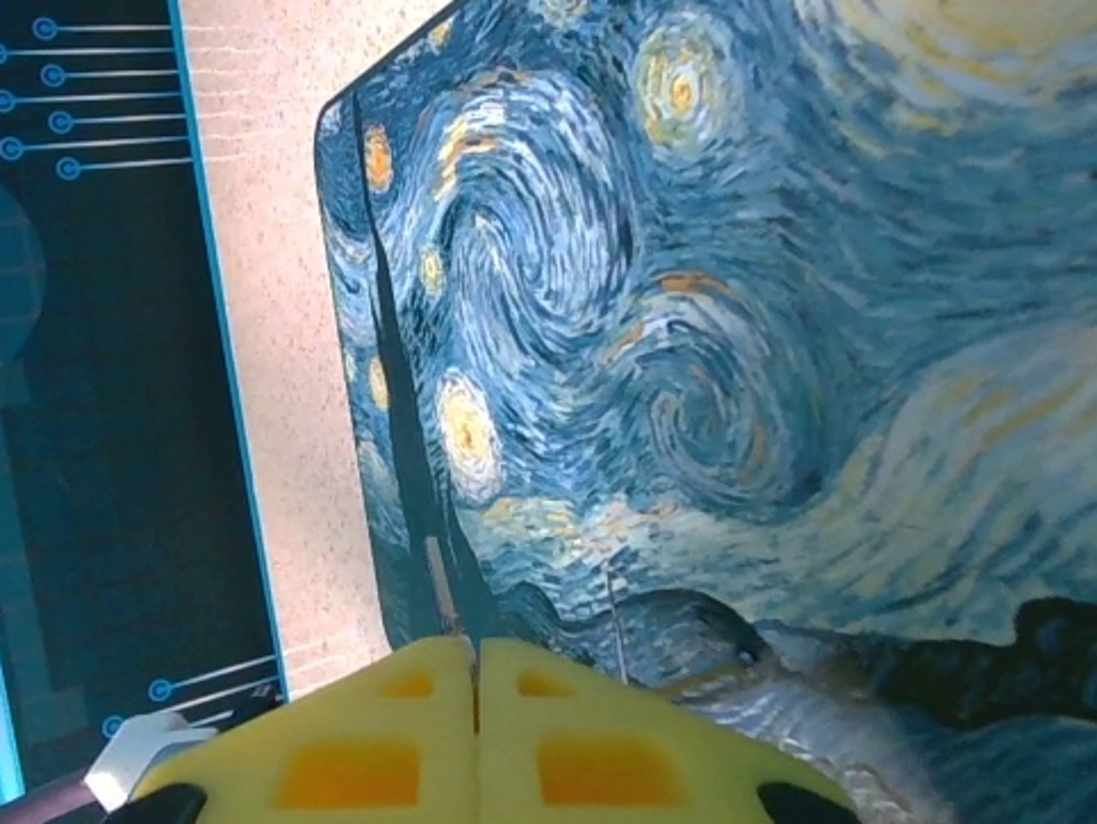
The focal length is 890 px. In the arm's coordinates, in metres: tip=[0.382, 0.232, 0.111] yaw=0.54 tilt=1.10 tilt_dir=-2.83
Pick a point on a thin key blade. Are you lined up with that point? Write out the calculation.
Thin key blade: at (438, 574)
Spot straight below the gripper: (690, 616)
Gap right in the picture ≈ -0.070 m
Gap up in the picture ≈ -0.028 m (measured in the arm's xy plane; from this camera angle, the point appears above the landing spot)
Picture right, in the arm's axes = (cos(yaw), sin(yaw)) = (cos(0.54), sin(0.54)) = (0.858, 0.514)
Picture up, in the arm's axes = (-sin(yaw), cos(yaw)) = (-0.514, 0.858)
Move = gap right × picture right + gap up × picture up = -0.070 × (0.858, 0.514) + (-0.028) × (-0.514, 0.858) = (-0.046, -0.060) m
New position = tip + move = (0.382, 0.232) + (-0.046, -0.060) = (0.336, 0.172) m
Length of the move = √((-0.046)² + (-0.060)²) = 0.076 m
Lined up (within 0.02 m)? 0.076 ≥ 0.02, so no
